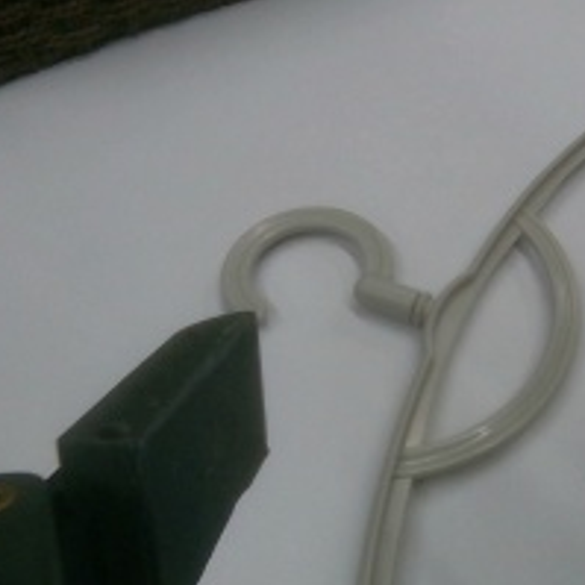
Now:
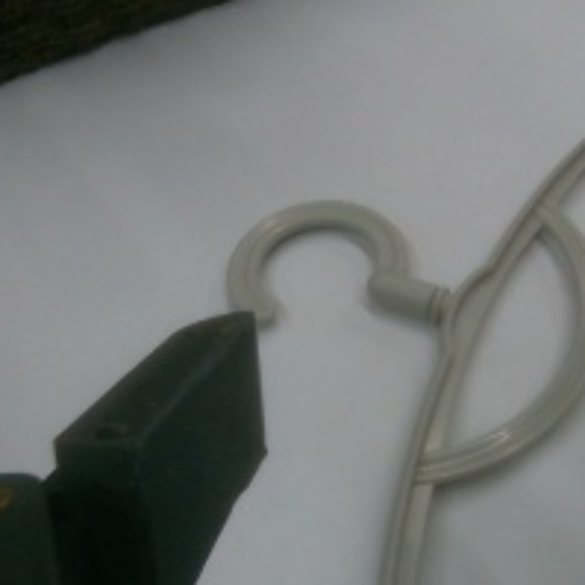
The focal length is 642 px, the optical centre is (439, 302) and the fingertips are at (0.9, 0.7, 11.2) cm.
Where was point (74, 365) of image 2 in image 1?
[74, 360]
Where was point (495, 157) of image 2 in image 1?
[479, 166]
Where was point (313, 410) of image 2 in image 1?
[300, 407]
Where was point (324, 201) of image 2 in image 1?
[314, 207]
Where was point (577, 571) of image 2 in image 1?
[545, 562]
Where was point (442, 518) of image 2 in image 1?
[420, 512]
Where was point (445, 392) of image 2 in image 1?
[425, 392]
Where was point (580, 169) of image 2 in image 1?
[559, 179]
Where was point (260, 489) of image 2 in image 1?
[257, 487]
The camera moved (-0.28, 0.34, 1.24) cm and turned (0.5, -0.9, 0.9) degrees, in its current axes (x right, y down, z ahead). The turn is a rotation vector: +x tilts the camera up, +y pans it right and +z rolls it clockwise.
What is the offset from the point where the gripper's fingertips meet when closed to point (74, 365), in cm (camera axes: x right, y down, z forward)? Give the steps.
In image 1: (74, 360)
Lens distortion: small, but the point shifts too little to triangulate reliably
Depth ≈ 21.6 cm
Right of the camera = (x - centre x) × depth / focal length = (74 - 439) × 21.6 / 642 = -12.3 cm
Down from the camera = (y - centre y) × depth / focal length = (365 - 302) × 21.6 / 642 = 2.1 cm
From the fingertips = (right, down, depth) - fingertips = (-12.3, 2.1, 21.6) - (0.9, 0.7, 11.2) = (-13.2, 1.4, 10.4) cm
Would closing now pinch that exact spot? no
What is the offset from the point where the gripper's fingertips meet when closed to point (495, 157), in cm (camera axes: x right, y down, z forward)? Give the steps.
In image 1: (479, 166)
Lens distortion: small
With the camera's turn undone = (479, 166) rotated by (-0.5, 0.9, -0.9) degrees = (487, 171)
Parallax in y = 171 - 157 = 14 px
Pixels from centre = 171 - 302 = -131 px
Depth = (focal length × move down - pixels from centre × move ahead) / parallax = (642 × 0.34 - (-131) × 1.24) / 14 = (218.28 - (-162.44)) / 14 = 380.72 / 14 = 27.2 cm
Right of the camera = (x - centre x) × depth / focal length = (495 - 439) × 27.2 / 642 = 2.4 cm
Down from the camera = (y - centre y) × depth / focal length = (157 - 302) × 27.2 / 642 = -6.1 cm
From the fingertips = (right, down, depth) - fingertips = (2.4, -6.1, 27.2) - (0.9, 0.7, 11.2) = (1.5, -6.8, 16.0) cm
Would closing now pinch that exact spot? no
